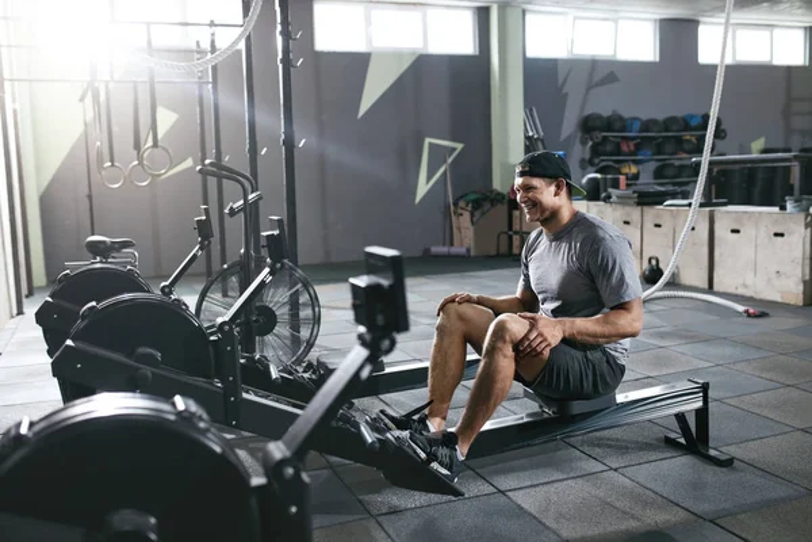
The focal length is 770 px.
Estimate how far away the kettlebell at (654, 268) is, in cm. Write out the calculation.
Endpoints: (652, 255), (652, 284)
True size: about 24.8 cm
Size in the image = 284 - 255 = 29 px
Depth = focal length * true size / size in the image = 770 * 24.8 / 29 = 658.5 cm
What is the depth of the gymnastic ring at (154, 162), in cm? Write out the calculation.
Endpoints: (157, 144), (157, 177)
True size: about 21.8 cm
Size in the image = 177 - 144 = 33 px
Depth = focal length * true size / size in the image = 770 * 21.8 / 33 = 508.7 cm
